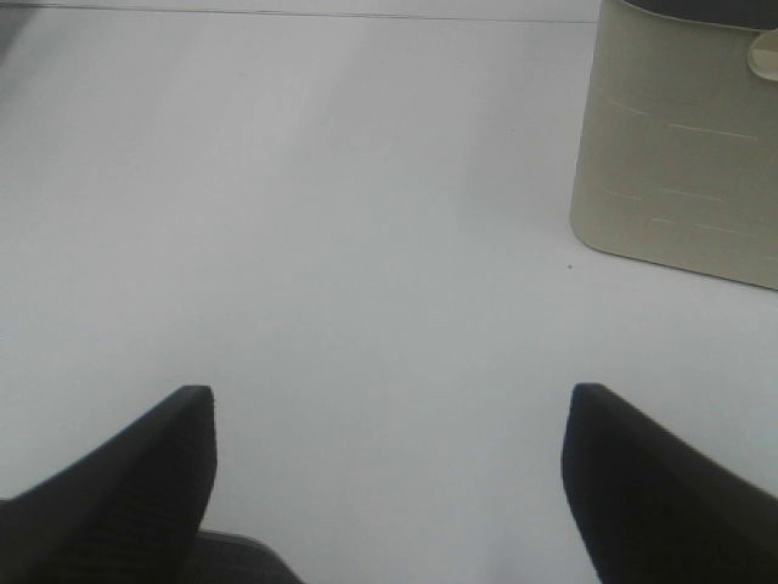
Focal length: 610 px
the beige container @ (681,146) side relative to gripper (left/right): right
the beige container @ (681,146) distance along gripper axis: 252 millimeters
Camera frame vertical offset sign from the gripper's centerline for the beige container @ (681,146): up
